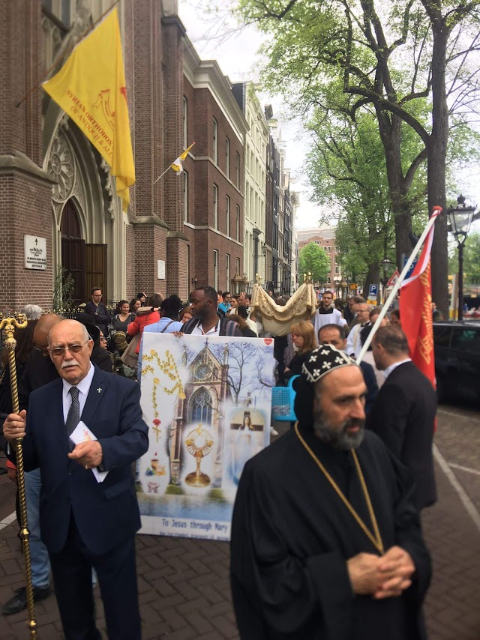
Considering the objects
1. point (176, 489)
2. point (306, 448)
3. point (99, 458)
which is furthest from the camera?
point (176, 489)

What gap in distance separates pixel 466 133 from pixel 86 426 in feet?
94.3

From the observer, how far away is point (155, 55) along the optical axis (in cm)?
1884

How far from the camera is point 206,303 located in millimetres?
5379

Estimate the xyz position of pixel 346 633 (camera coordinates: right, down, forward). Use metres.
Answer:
(0.35, 1.03, 1.69)

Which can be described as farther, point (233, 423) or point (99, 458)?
point (233, 423)

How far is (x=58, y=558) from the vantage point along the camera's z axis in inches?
102

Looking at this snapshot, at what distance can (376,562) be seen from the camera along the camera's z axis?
5.65ft

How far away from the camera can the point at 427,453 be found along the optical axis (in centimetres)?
354

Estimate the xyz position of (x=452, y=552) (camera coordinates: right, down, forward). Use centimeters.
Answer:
(174, 191, 420)

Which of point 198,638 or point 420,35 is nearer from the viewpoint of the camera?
point 198,638

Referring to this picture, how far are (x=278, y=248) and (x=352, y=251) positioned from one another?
29654 millimetres

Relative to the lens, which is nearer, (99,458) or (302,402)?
(302,402)

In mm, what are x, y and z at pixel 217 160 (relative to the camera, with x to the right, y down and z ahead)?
(-1282, -9234, 29672)

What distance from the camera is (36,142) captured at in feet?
37.8

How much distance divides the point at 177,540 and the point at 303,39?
15.8 m

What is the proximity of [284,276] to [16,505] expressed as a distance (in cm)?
7168

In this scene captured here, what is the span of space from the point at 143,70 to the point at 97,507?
18919 millimetres

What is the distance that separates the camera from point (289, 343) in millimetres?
10219

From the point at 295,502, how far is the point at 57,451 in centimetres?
134

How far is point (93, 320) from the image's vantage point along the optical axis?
375 cm

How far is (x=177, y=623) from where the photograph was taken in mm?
3275

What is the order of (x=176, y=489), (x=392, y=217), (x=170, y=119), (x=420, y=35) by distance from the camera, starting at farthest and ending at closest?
(x=392, y=217) > (x=170, y=119) > (x=420, y=35) > (x=176, y=489)
